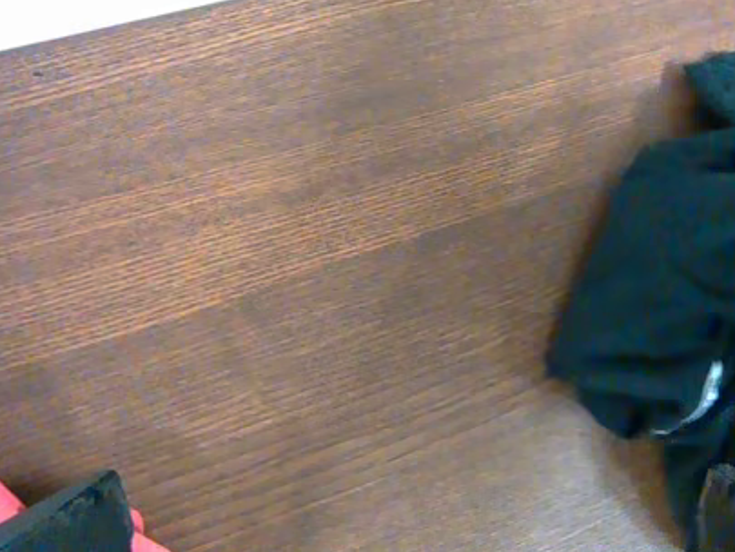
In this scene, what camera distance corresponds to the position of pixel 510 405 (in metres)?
0.288

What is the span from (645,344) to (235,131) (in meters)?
0.227

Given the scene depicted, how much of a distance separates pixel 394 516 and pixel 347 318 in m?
0.096

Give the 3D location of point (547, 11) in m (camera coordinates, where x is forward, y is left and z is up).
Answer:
(0.328, -0.102, 0.149)

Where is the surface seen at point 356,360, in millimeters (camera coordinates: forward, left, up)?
(286, 5, -41)

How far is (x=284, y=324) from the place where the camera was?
0.286m

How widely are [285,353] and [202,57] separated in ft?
0.504

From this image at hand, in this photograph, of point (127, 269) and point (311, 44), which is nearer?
point (127, 269)

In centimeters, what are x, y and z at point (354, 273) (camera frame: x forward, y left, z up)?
(29.3, 0.6, 0.1)

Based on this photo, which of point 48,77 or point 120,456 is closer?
point 120,456

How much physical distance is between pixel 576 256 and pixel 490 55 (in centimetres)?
11.9

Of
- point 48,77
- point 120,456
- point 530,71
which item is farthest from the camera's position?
point 530,71

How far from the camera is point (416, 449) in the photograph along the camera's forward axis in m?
0.281

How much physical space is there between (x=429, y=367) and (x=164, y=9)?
22.1 centimetres

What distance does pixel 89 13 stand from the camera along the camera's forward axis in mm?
297

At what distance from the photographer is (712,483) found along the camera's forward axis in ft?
0.287

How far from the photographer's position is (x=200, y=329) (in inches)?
11.10

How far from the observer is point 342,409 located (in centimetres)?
28.1

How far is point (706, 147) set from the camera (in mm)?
308

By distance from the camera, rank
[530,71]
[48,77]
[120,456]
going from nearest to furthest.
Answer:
[120,456], [48,77], [530,71]

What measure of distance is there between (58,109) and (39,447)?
0.156 metres

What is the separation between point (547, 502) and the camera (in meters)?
0.281

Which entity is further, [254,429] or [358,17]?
[358,17]
